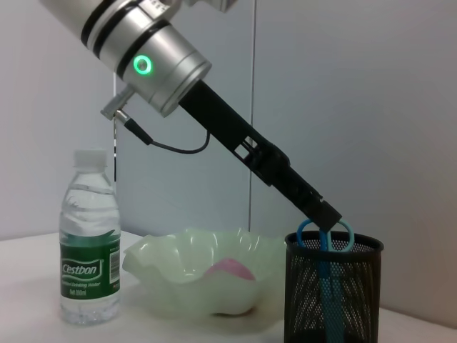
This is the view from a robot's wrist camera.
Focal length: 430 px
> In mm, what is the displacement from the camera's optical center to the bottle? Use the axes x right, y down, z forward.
-142, 55, 430
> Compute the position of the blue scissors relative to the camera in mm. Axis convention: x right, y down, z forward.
76, 81, 341
